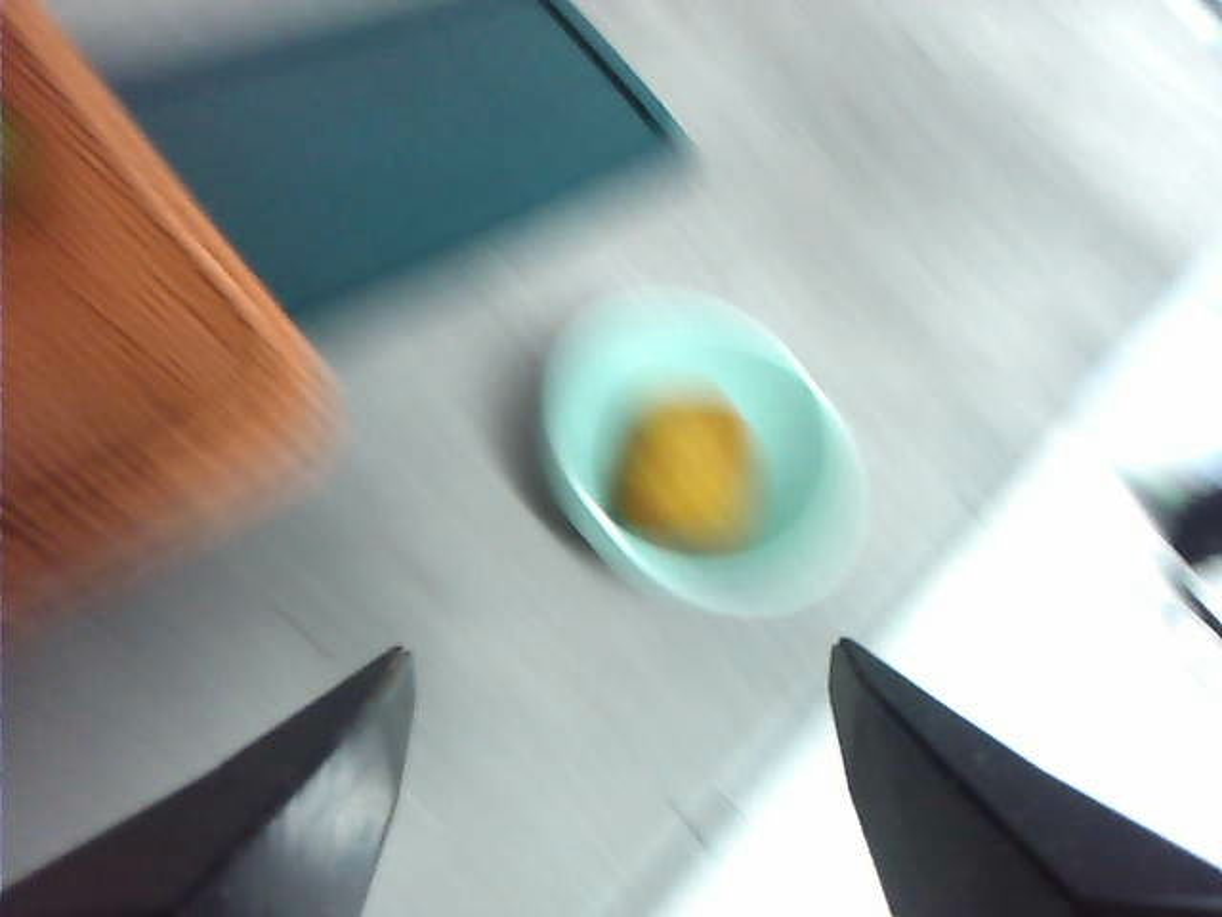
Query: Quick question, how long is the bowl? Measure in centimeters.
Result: 16.5 cm
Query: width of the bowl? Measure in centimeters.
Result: 11.3 cm
